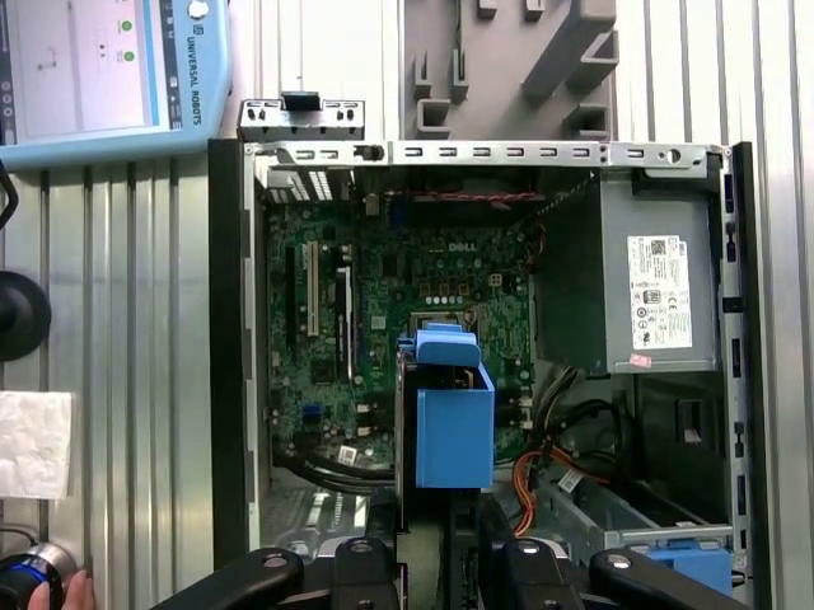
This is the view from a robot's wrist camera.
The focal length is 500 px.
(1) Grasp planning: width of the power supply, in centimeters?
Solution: 15
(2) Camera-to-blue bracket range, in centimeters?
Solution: 33
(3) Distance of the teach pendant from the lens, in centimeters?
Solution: 45
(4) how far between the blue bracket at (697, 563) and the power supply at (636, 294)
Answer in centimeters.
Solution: 18
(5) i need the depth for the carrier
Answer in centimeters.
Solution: 12
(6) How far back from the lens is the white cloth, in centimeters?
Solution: 46
